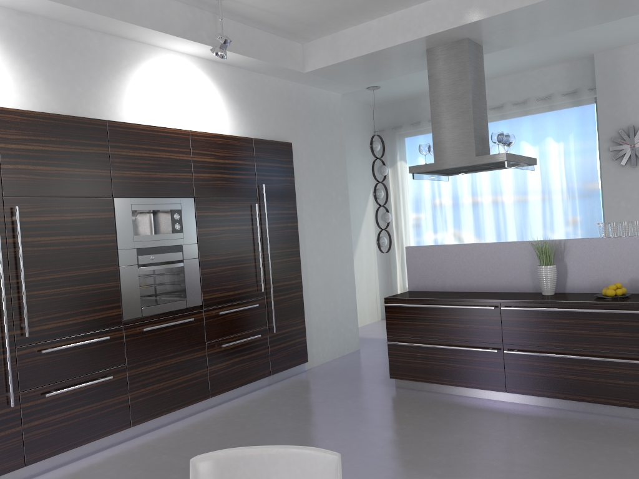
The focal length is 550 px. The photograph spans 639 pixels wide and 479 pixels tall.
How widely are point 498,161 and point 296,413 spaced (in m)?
2.85

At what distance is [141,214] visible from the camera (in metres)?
4.78

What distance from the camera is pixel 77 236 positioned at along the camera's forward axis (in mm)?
4039

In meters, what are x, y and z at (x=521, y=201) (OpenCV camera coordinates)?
(2.81, -0.53, 7.71)

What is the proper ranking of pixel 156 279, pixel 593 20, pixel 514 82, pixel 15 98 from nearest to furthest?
pixel 15 98
pixel 156 279
pixel 593 20
pixel 514 82

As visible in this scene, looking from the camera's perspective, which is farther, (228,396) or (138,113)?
(228,396)

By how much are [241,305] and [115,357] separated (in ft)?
4.47

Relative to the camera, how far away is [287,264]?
230 inches

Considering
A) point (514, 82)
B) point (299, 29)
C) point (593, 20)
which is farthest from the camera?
point (514, 82)

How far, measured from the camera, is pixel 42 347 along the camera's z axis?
12.5 ft

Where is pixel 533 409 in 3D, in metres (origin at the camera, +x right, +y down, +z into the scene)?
(1.68, 1.34, 4.35)

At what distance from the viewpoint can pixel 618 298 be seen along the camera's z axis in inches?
162

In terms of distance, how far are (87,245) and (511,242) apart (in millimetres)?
3506

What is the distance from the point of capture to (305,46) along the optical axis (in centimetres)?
582

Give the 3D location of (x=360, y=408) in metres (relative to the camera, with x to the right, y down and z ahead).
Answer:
(0.34, 1.43, 4.67)

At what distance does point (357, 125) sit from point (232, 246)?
4.19m

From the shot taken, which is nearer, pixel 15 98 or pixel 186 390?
pixel 15 98

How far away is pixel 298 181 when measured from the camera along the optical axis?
20.2 feet

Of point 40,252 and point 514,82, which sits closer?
point 40,252

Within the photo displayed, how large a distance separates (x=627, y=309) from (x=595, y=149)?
3.82 meters

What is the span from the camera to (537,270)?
4.62 metres

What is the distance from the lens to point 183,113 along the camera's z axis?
4941mm

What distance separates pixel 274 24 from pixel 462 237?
4.49 metres
